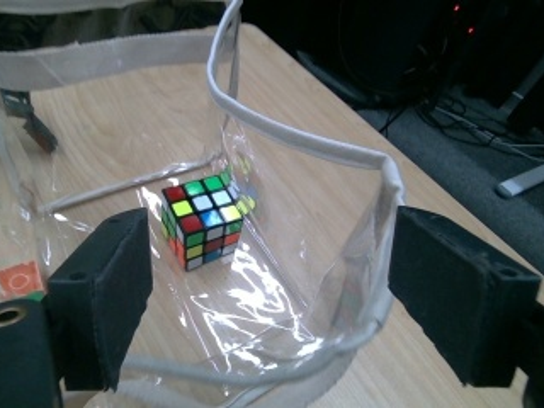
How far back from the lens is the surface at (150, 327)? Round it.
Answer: The camera is 29 cm from the surface at (150, 327).
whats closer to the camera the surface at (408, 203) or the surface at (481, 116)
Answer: The surface at (408, 203) is nearer.
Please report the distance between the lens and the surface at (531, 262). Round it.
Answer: I'd say 139 cm.
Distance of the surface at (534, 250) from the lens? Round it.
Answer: The camera is 143 cm from the surface at (534, 250).
